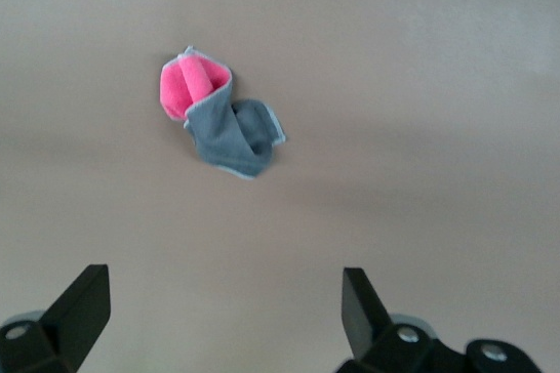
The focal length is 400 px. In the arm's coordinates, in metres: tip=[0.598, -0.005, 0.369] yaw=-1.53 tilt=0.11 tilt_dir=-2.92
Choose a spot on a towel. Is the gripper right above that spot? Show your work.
Towel: at (236, 136)
Going straight down, the gripper lands at: (239, 116)
Error right in the picture ≈ -0.003 m
Error up in the picture ≈ -0.019 m
Picture right, in the arm's axes = (cos(yaw), sin(yaw)) = (cos(-1.53), sin(-1.53)) = (0.041, -0.999)
Picture up, in the arm's axes = (-sin(yaw), cos(yaw)) = (0.999, 0.041)
Move = error right * picture right + error up * picture up = -0.003 * (0.041, -0.999) + (-0.019) * (0.999, 0.041) = (-0.019, 0.002) m
Goal = tip + move = (0.598, -0.005) + (-0.019, 0.002) = (0.579, -0.003) m
Length of the move = sqrt((-0.019)^2 + 0.002^2) = 0.019 m
Lined up (within 0.02 m)? 0.019 < 0.02, so yes
